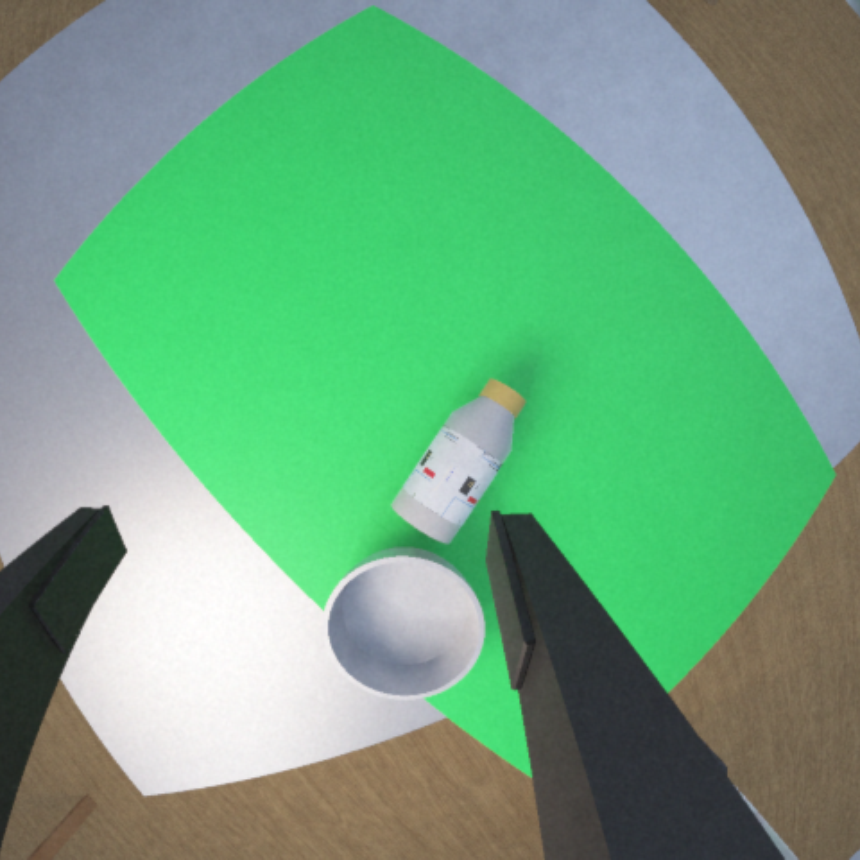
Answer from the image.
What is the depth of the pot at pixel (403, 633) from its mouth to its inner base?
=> Approx. 1.6 inches.
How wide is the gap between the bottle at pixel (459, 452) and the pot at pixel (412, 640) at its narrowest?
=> Approx. 0.5 inches.
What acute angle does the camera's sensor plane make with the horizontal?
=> Approx. 2°.
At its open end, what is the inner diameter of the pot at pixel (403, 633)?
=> Approx. 4.1 inches.
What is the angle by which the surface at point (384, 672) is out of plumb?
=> Approx. 8°.
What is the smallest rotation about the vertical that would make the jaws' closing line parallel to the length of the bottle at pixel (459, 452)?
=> Approx. 56°.
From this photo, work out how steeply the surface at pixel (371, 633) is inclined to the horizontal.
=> Approx. 0°.
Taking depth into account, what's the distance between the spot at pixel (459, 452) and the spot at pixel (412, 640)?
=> Approx. 6.3 inches.
